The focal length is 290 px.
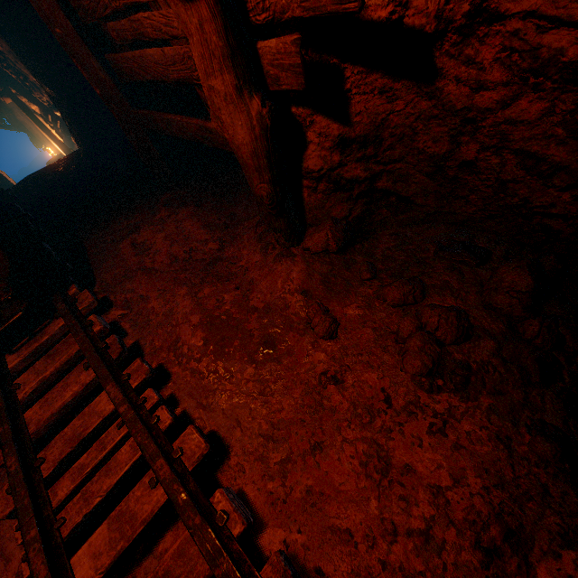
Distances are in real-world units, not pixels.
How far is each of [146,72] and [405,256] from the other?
2768 mm

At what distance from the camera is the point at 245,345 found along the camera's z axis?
2.28 metres

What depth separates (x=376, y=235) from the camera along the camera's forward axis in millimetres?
2574

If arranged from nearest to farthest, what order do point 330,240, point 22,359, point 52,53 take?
point 330,240, point 22,359, point 52,53

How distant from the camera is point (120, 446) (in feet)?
6.33

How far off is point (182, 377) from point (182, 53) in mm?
2392

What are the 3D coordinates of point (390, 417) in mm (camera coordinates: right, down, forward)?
(597, 756, 1698)

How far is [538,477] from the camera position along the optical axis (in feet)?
4.57

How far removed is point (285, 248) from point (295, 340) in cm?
85

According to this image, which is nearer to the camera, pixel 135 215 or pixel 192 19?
pixel 192 19

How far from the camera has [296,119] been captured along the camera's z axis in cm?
196

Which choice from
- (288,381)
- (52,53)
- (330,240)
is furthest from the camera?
(52,53)

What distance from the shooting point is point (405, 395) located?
5.72ft

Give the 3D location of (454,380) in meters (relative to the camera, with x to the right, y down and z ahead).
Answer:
(0.97, 0.53, 1.68)

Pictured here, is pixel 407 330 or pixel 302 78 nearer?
pixel 302 78

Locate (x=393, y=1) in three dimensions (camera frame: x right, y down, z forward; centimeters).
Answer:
(49, -136, 136)

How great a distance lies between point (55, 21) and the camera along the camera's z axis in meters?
2.77

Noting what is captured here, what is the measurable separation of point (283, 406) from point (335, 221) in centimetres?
150

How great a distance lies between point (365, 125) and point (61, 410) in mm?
3003

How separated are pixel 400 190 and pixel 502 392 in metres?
1.52

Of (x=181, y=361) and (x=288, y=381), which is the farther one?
(x=181, y=361)

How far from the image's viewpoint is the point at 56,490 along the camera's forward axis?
70.8 inches

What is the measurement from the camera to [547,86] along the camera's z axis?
133cm
